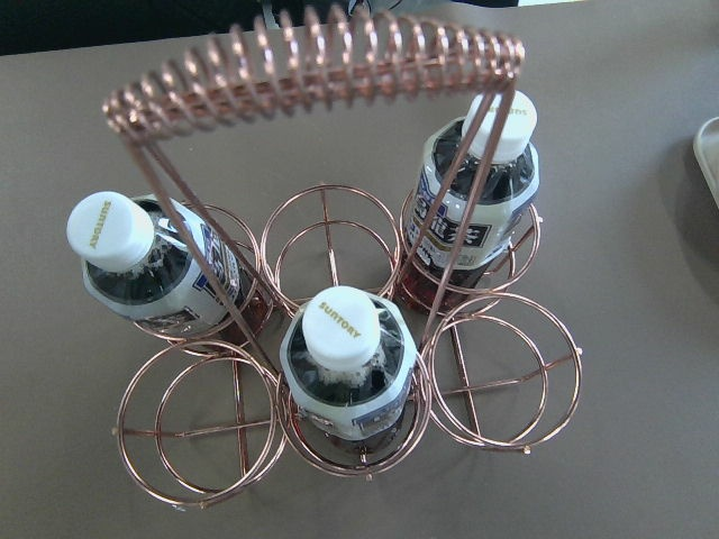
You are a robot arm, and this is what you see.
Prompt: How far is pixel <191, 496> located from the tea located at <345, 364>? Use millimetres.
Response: ~225 millimetres

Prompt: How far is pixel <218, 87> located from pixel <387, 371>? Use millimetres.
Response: ~162 millimetres

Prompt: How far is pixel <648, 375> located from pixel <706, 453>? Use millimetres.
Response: ~69 millimetres

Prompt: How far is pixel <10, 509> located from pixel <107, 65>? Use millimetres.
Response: ~387 millimetres

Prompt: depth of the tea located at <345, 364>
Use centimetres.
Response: 23.0 centimetres from the camera.

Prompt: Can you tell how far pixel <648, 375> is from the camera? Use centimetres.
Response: The camera is 41.8 centimetres from pixel <648, 375>.

